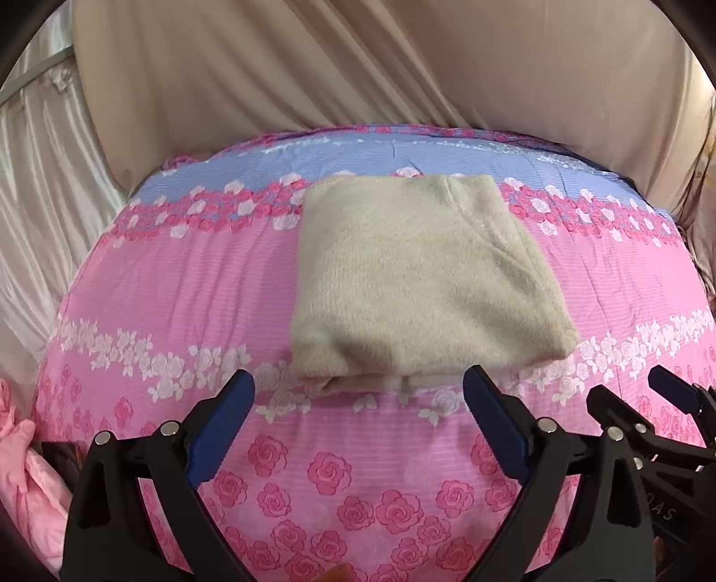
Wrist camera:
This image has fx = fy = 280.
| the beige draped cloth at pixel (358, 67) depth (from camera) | 39.1 cm. |
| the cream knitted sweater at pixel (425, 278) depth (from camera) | 20.9 cm. |
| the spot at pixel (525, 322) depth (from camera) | 17.4 cm. |
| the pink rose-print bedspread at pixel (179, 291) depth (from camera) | 29.9 cm. |
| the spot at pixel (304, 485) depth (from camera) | 18.3 cm. |
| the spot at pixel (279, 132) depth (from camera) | 54.9 cm. |
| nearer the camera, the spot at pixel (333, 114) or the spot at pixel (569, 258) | The spot at pixel (569, 258). |
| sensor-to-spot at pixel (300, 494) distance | 17.8 cm. |
